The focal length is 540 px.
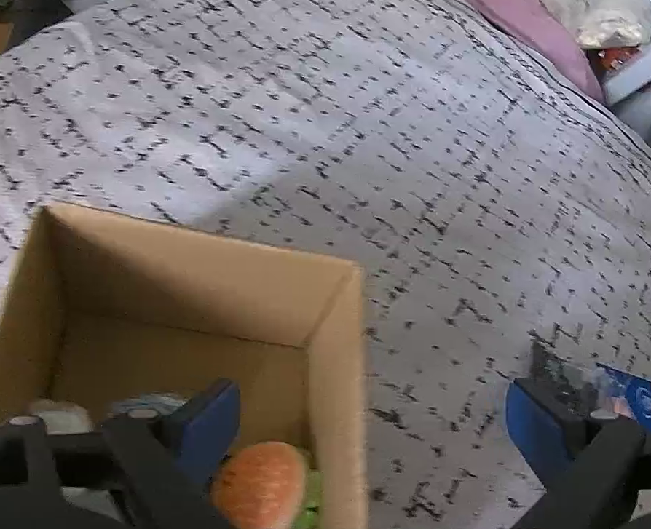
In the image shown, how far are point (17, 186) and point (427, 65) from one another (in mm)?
405

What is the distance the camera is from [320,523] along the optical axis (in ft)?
0.745

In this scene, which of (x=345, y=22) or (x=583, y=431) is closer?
(x=583, y=431)

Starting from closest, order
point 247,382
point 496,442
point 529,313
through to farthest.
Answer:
1. point 247,382
2. point 496,442
3. point 529,313

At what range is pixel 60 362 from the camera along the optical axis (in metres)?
0.261

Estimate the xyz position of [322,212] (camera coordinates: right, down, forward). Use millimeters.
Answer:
(-2, -36, 379)

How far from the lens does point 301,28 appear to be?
0.492 metres

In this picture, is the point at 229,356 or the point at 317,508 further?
the point at 229,356

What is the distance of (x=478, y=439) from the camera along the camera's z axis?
0.316 m

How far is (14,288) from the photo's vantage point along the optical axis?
0.641 ft

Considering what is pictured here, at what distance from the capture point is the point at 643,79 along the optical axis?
2.330ft

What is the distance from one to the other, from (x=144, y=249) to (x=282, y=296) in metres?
0.070

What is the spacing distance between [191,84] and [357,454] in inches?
12.58

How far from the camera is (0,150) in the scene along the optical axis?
0.312 metres

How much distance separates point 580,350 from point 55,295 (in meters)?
0.361

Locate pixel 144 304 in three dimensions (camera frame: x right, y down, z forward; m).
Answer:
(-0.096, 0.021, 0.275)

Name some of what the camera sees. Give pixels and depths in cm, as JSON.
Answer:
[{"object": "patterned bedspread", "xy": [309, 123], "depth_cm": 42.5}, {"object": "orange burger plush", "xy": [261, 483], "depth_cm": 23.0}, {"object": "open cardboard box", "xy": [338, 348], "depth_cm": 24.9}]

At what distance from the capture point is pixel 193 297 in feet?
0.877
